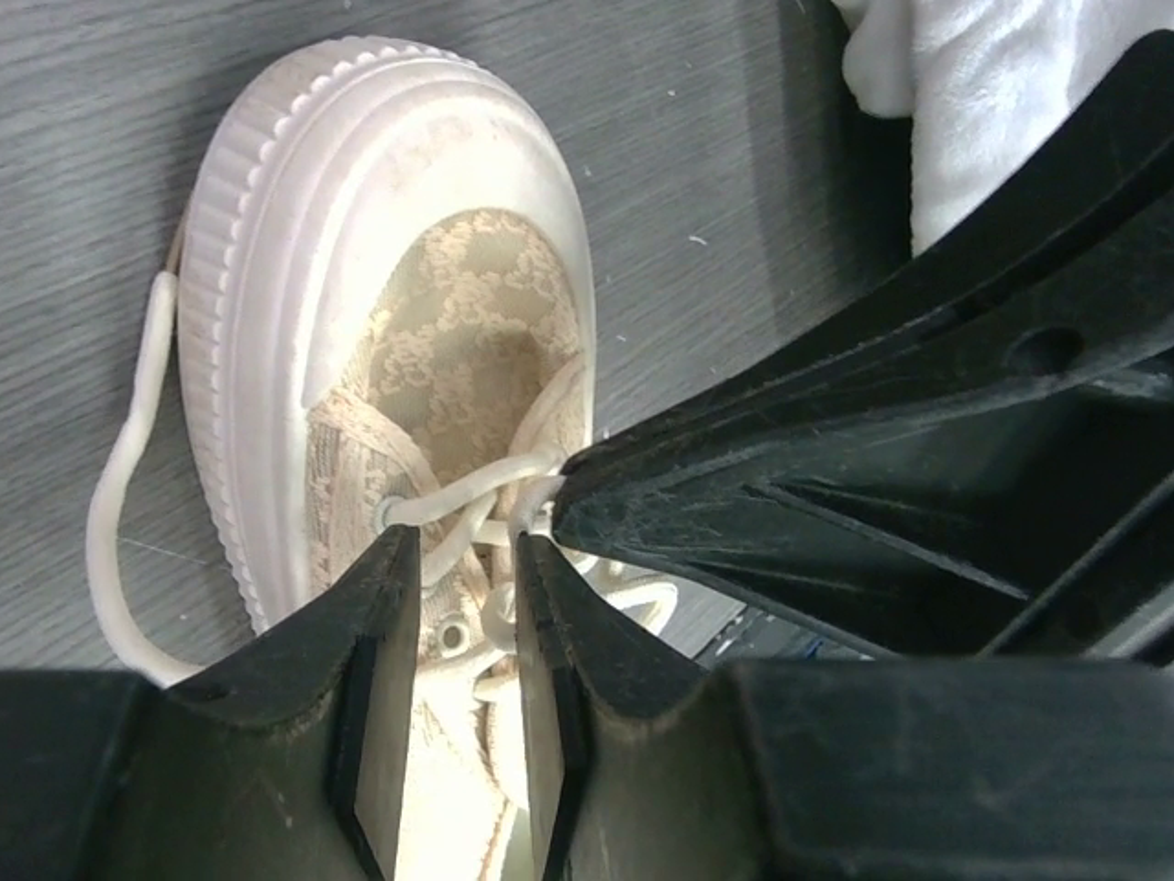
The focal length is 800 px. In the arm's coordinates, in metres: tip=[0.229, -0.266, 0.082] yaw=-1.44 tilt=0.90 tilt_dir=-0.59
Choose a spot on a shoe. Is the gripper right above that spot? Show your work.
Shoe: pixel (382, 289)
Going straight down, the gripper lands at: (415, 519)
Gap right in the picture ≈ -0.008 m
Gap up in the picture ≈ 0.046 m
Picture right, in the arm's axes = (cos(yaw), sin(yaw)) = (cos(-1.44), sin(-1.44)) = (0.130, -0.991)
Picture up, in the arm's axes = (-sin(yaw), cos(yaw)) = (0.991, 0.130)
Move = gap right × picture right + gap up × picture up = -0.008 × (0.130, -0.991) + 0.046 × (0.991, 0.130) = (0.045, 0.014) m
Target = tip + move = (0.229, -0.266) + (0.045, 0.014) = (0.274, -0.252) m
Length of the move = √(0.045² + 0.014²) = 0.047 m
Lined up (within 0.02 m)? 0.047 ≥ 0.02, so no
